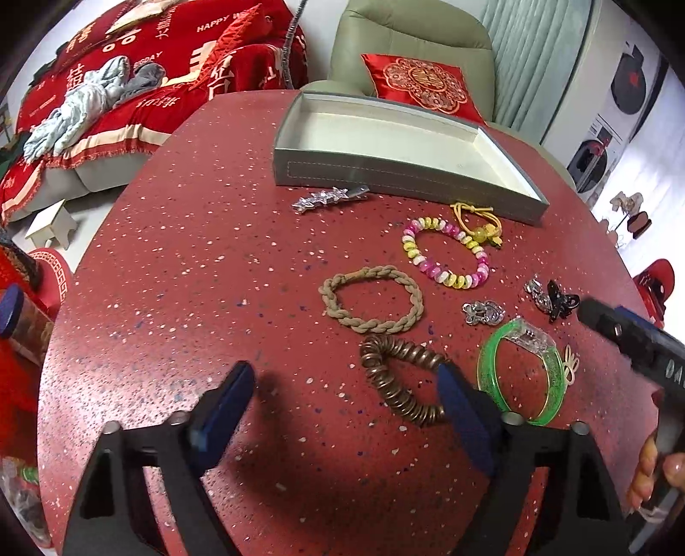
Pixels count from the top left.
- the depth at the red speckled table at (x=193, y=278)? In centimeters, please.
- I'd estimate 15.1 centimeters.
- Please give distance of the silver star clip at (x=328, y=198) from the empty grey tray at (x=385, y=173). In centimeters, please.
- Estimated: 5.4 centimeters.
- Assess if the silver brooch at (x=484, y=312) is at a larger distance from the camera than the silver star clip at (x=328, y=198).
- no
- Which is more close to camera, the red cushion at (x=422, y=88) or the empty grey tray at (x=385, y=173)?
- The nearer one is the empty grey tray.
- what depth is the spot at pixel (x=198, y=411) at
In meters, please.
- Maybe 0.073 meters.
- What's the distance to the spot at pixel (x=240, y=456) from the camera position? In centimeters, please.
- 10.2 centimeters from the camera.
